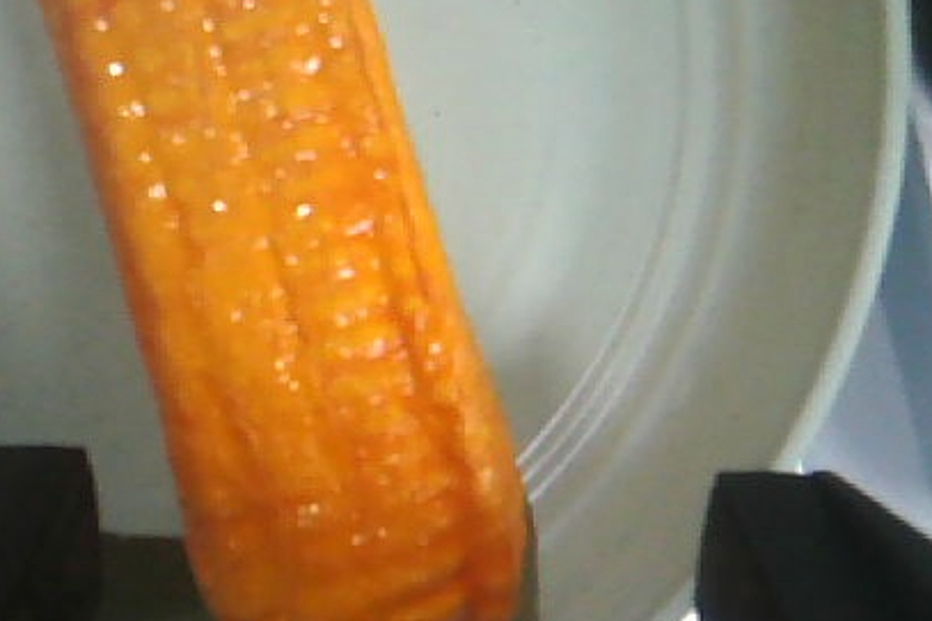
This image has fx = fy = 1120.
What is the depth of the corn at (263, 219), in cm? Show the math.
True size ≈ 3.3 cm
Opposite edges: (118, 259), (420, 176)
Size in pixels = √((420 − 118)² + (259 − 176)²) = 313 px
Distance from the camera = focal length × true size ÷ size in pixels = 1120 × 3.3 ÷ 313 = 11.8 cm
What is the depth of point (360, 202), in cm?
11.8
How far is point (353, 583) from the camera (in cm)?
11.7
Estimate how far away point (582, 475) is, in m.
0.152
